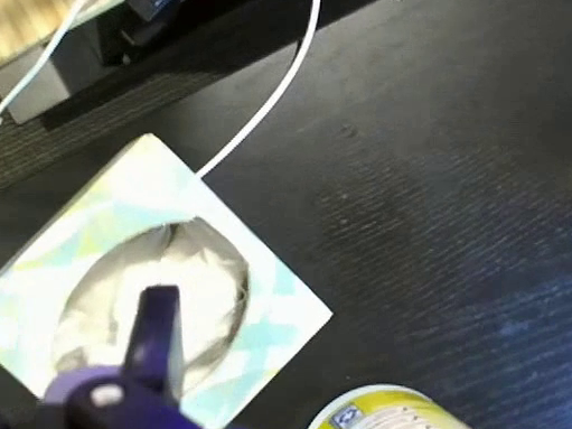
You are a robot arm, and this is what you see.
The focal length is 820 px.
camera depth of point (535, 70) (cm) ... 51.7
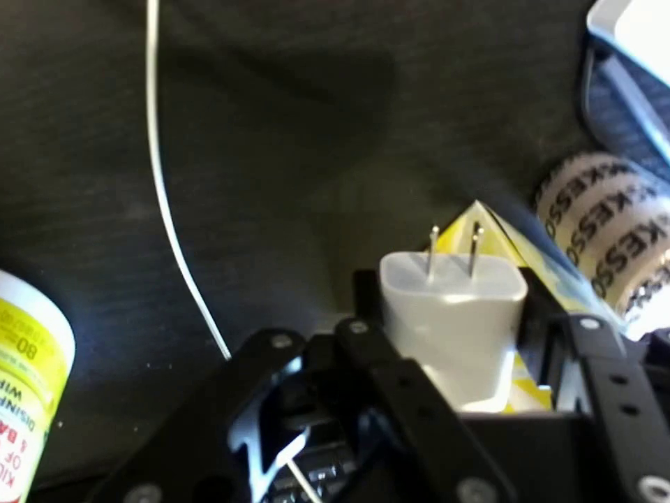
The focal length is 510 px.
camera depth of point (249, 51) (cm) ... 20.9
